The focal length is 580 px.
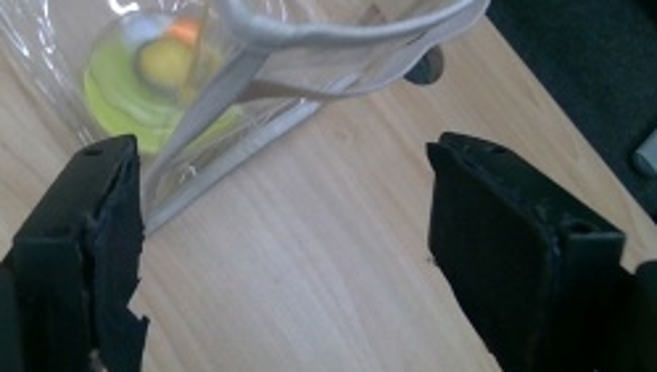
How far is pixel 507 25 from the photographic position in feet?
4.82

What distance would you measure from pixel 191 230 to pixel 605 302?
28.4 centimetres

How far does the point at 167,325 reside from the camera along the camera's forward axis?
31.8 cm

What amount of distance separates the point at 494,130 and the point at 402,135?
82mm

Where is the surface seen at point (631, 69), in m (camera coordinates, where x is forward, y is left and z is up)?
(1.617, -0.785, 0.310)

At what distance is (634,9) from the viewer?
168.9 cm

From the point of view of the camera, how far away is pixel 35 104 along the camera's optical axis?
1.023 ft

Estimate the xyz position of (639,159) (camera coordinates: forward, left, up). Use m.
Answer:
(1.494, -0.732, 0.069)

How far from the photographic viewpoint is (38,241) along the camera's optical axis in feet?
0.21

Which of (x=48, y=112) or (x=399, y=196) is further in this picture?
(x=399, y=196)

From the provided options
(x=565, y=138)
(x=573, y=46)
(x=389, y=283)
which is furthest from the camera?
(x=573, y=46)

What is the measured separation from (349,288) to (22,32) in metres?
0.26

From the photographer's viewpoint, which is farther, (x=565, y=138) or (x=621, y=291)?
(x=565, y=138)

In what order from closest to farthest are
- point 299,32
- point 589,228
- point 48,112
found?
point 589,228 → point 299,32 → point 48,112

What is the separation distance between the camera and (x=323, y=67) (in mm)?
187

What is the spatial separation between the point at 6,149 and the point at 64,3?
101mm

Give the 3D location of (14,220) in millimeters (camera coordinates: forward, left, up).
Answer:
(294, 171, -20)

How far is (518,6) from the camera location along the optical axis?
1500 mm

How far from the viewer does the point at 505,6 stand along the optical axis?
1.48m

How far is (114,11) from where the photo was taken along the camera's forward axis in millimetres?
345

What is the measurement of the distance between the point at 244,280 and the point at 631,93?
5.001 ft

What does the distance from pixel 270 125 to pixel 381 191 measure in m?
0.09

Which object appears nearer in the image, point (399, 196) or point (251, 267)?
point (251, 267)
